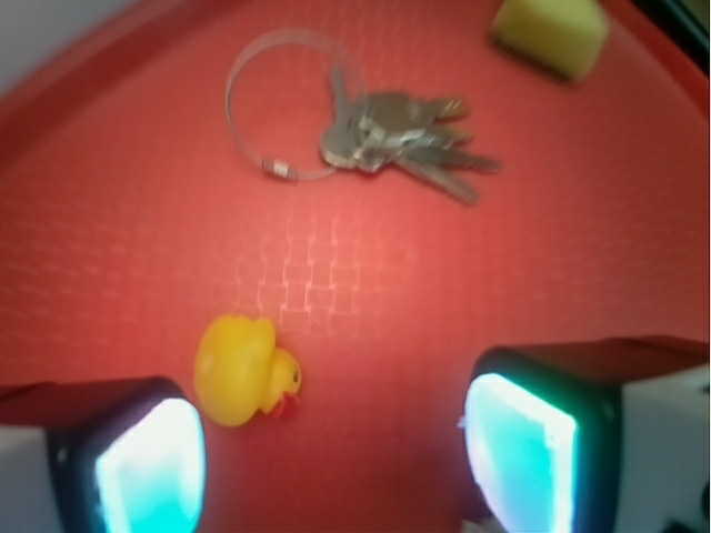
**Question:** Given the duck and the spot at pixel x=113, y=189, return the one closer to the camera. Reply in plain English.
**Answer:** Out of the duck and the spot at pixel x=113, y=189, closest to the camera is the duck.

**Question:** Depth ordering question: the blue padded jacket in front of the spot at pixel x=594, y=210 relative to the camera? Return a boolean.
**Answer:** This photo doesn't show any blue padded jacket.

